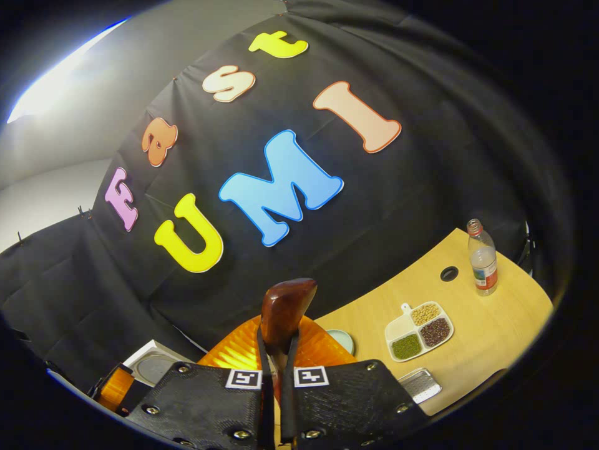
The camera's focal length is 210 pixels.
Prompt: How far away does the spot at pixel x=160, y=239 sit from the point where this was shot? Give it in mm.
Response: 734 millimeters or so.

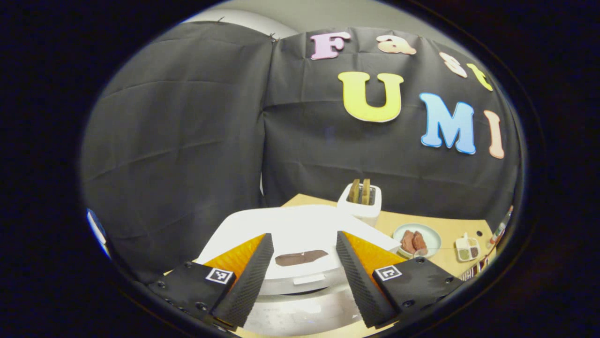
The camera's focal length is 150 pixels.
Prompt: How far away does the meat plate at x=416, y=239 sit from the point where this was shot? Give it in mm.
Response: 348 millimeters or so.

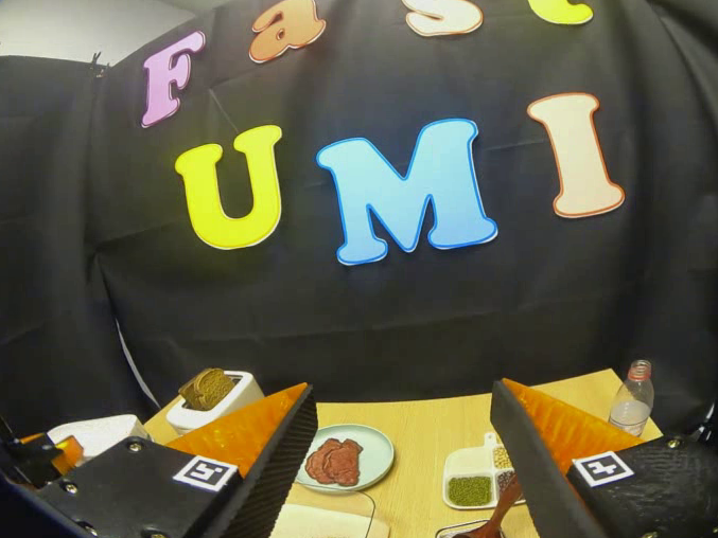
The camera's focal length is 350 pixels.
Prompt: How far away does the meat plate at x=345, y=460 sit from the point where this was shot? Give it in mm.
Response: 522 millimeters or so.

